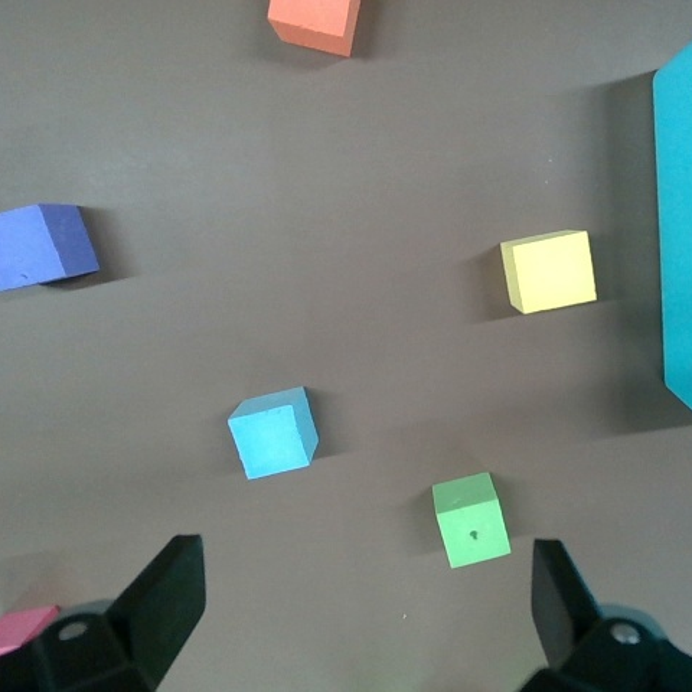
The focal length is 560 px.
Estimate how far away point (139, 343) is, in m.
0.543
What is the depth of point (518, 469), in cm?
58.1
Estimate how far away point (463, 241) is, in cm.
52.7
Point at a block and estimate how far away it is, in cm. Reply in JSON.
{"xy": [36, 244], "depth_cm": 45.8}
